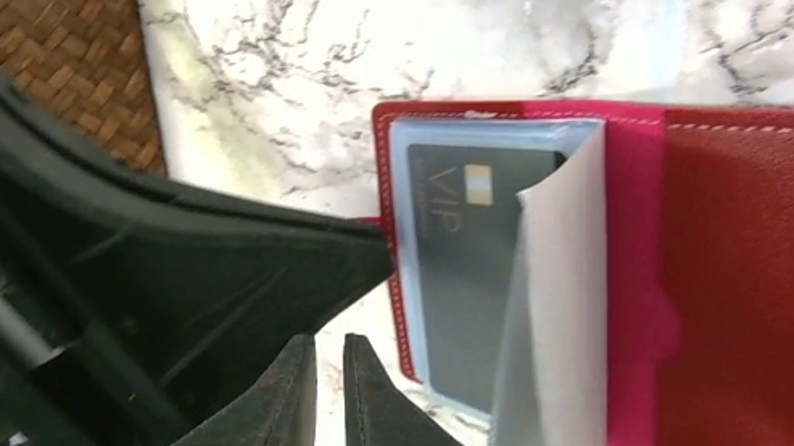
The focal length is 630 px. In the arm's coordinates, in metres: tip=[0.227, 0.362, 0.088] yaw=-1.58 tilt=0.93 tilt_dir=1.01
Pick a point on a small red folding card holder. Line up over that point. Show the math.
Small red folding card holder: at (735, 205)
Spot straight below the gripper: (484, 275)
Offset right in the image ≈ 0.058 m
Offset up in the image ≈ 0.036 m
Image right, in the arm's axes = (cos(yaw), sin(yaw)) = (cos(-1.58), sin(-1.58)) = (-0.009, -1.000)
Image up, in the arm's axes = (-sin(yaw), cos(yaw)) = (1.000, -0.009)
Move = offset right · image right + offset up · image up = 0.058 · (-0.009, -1.000) + 0.036 · (1.000, -0.009) = (0.035, -0.058) m
New position = tip + move = (0.227, 0.362) + (0.035, -0.058) = (0.262, 0.304) m
Distance to move = √(0.035² + (-0.058)²) = 0.068 m
Already lined up (within 0.02 m)? 0.068 ≥ 0.02, so no
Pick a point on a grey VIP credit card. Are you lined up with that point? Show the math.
Grey VIP credit card: at (464, 187)
Spot straight below the gripper: (484, 275)
Offset right in the image ≈ -0.009 m
Offset up in the image ≈ 0.025 m
Image right, in the arm's axes = (cos(yaw), sin(yaw)) = (cos(-1.58), sin(-1.58)) = (-0.009, -1.000)
Image up, in the arm's axes = (-sin(yaw), cos(yaw)) = (1.000, -0.009)
Move = offset right · image right + offset up · image up = -0.009 · (-0.009, -1.000) + 0.025 · (1.000, -0.009) = (0.025, 0.009) m
New position = tip + move = (0.227, 0.362) + (0.025, 0.009) = (0.252, 0.371) m
Distance to move = √(0.025² + 0.009²) = 0.027 m
Lined up (within 0.02 m)? 0.027 ≥ 0.02, so no
